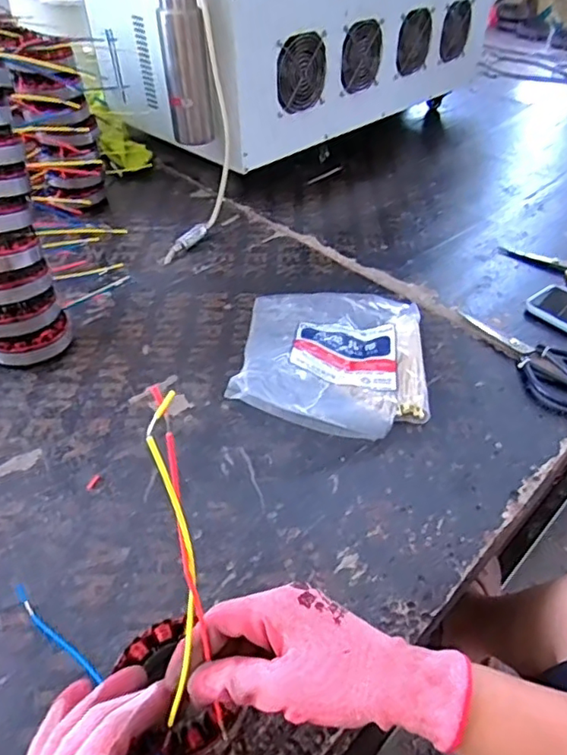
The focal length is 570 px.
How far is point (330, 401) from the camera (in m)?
0.61
